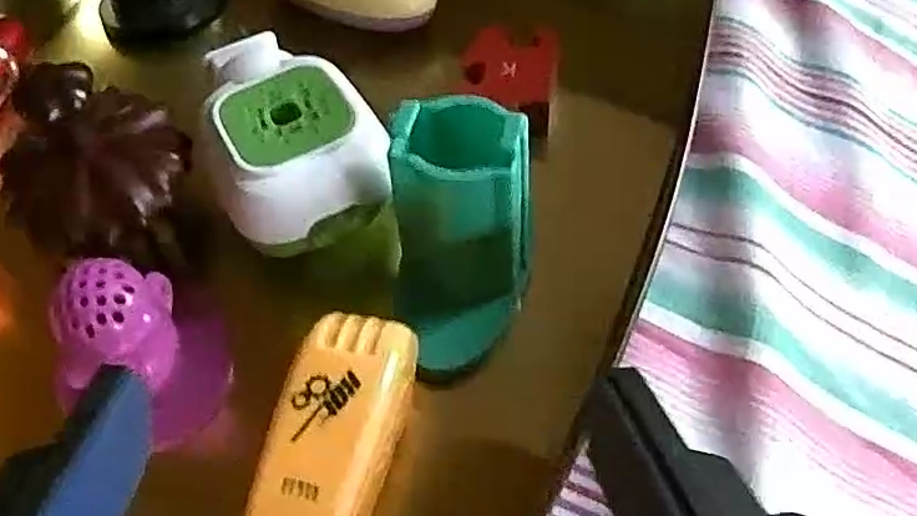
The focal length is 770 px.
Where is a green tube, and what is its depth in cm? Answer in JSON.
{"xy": [456, 217], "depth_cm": 18.6}
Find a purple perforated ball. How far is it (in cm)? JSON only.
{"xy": [111, 304], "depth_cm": 18.2}
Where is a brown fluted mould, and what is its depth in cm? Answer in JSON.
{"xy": [99, 173], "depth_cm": 21.7}
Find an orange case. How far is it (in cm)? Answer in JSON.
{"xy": [332, 454], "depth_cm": 16.1}
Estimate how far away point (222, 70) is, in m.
0.239
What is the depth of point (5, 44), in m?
0.284
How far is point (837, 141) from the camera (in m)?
0.244
